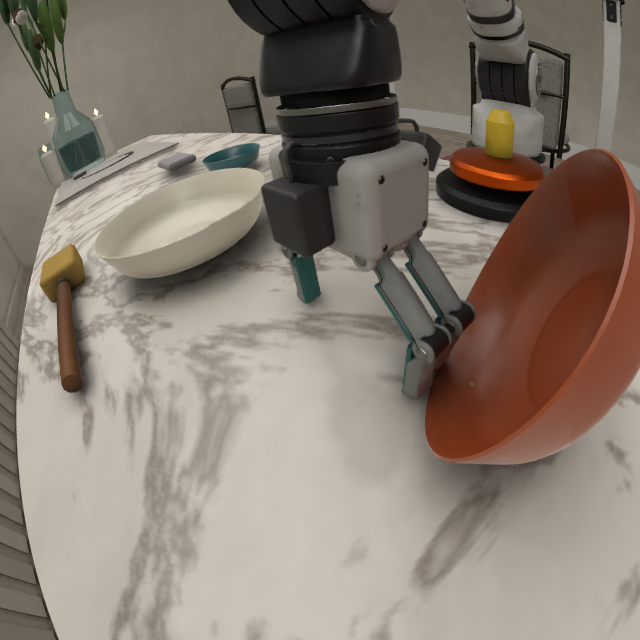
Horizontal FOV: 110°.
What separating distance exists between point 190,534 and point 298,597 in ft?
0.247

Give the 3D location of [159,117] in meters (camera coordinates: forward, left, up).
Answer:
(3.521, 2.155, 2.719)

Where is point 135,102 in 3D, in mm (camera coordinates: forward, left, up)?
(3195, 2395, 2823)

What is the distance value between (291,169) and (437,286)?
0.101 m

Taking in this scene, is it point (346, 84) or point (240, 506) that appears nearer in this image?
point (346, 84)

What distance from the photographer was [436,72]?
513.3 cm

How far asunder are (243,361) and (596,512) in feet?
0.905

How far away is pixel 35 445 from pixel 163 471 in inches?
6.31

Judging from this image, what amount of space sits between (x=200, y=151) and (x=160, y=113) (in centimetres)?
381.7

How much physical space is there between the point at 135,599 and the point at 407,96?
8.078m

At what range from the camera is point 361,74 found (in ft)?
0.357

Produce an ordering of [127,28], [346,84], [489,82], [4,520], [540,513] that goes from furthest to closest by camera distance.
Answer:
[127,28], [4,520], [489,82], [540,513], [346,84]

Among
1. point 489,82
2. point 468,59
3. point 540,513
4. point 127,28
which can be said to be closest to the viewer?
point 540,513

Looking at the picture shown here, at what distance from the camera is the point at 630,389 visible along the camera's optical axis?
0.174 metres

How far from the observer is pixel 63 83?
95.35 inches

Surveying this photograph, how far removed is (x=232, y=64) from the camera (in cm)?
370.6

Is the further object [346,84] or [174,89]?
[174,89]

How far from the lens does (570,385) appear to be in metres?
0.074

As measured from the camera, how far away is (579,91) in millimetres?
3293

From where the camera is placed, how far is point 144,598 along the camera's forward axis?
129 mm

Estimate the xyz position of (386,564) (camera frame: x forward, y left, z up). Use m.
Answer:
(0.139, -0.035, -0.128)

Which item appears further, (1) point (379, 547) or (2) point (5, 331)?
(2) point (5, 331)

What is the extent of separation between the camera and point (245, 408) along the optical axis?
8.91 inches
